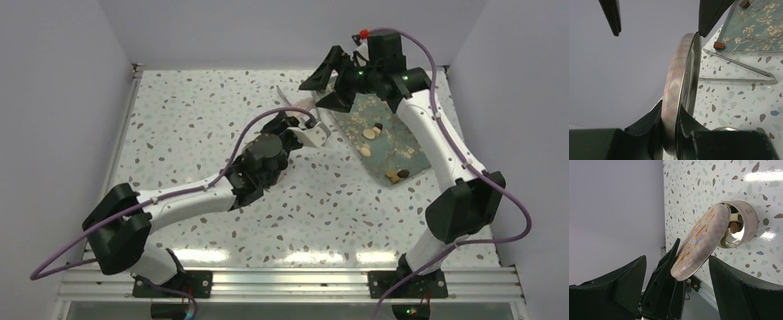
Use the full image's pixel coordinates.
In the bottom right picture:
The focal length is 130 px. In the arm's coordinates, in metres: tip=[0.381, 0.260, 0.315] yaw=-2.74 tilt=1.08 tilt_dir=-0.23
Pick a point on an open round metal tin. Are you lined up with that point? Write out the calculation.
Open round metal tin: pixel (744, 222)
Going straight down, the gripper lands at: (689, 254)
Gap right in the picture ≈ -0.061 m, after correcting for the viewing angle (in raw pixels, the point is right of the landing spot)
Gap up in the picture ≈ 0.009 m
Picture right, in the arm's axes = (cos(yaw), sin(yaw)) = (cos(-2.74), sin(-2.74)) = (-0.920, -0.391)
Picture up, in the arm's axes = (-sin(yaw), cos(yaw)) = (0.391, -0.920)
Move = gap right × picture right + gap up × picture up = -0.061 × (-0.920, -0.391) + 0.009 × (0.391, -0.920) = (0.060, 0.016) m
New position = tip + move = (0.381, 0.260) + (0.060, 0.016) = (0.441, 0.276) m
Length of the move = √(0.060² + 0.016²) = 0.062 m
Lined up (within 0.02 m)? 0.062 ≥ 0.02, so no
